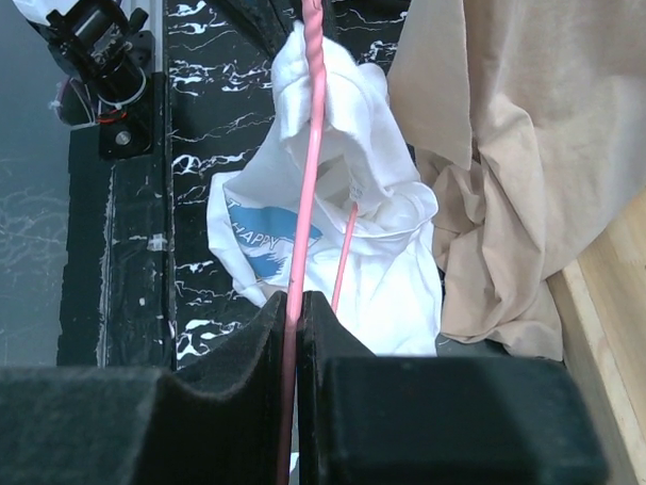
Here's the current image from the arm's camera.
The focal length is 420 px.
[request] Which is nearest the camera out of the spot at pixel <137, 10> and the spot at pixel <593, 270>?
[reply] The spot at pixel <593, 270>, by the look of it.
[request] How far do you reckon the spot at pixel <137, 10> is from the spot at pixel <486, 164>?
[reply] roughly 44.5 cm
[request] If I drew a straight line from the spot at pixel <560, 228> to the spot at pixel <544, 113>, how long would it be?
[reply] 10.1 cm
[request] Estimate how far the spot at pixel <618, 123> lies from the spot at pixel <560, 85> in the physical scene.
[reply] Estimated: 6.3 cm.
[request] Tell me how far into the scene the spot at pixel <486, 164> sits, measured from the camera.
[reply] Somewhere near 36.7 cm.
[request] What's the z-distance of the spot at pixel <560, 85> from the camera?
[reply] About 32.1 cm.
